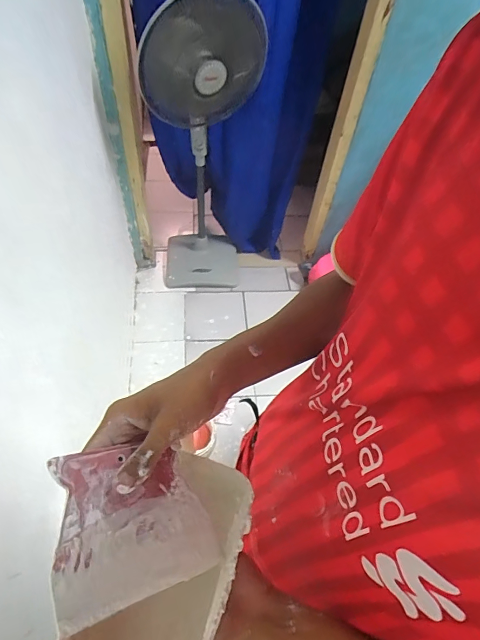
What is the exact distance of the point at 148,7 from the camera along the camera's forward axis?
6.010 feet

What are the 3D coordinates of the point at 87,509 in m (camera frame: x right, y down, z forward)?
(-0.104, 0.130, 0.265)

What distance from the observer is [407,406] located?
0.247m

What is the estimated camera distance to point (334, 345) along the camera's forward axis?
0.338 meters

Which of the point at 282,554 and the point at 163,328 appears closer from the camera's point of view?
the point at 282,554

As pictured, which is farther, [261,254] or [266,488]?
[261,254]

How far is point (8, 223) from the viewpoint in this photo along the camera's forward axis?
55.97 inches

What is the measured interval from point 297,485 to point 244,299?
1.673 metres

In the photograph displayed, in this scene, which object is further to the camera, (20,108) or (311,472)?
(20,108)

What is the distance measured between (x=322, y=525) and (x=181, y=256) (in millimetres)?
1811

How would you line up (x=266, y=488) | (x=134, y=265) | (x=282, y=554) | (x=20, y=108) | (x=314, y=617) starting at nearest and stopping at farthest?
(x=314, y=617) < (x=282, y=554) < (x=266, y=488) < (x=20, y=108) < (x=134, y=265)

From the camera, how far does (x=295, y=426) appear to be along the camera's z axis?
40.3 cm

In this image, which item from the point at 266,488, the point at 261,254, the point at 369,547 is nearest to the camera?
the point at 369,547

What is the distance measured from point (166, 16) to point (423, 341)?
1.354 meters

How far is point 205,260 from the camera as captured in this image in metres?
2.057

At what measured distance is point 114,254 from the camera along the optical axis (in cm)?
187.6

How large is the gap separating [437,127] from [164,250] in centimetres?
204.5

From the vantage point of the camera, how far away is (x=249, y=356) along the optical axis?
1.226ft

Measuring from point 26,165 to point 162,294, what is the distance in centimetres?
84.4

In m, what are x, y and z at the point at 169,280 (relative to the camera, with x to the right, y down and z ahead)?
(-0.350, -0.189, 1.988)

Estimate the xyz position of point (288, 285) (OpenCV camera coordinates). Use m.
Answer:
(0.254, -0.178, 2.126)

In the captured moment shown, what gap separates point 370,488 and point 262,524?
0.212 meters

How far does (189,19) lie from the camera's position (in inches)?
49.60
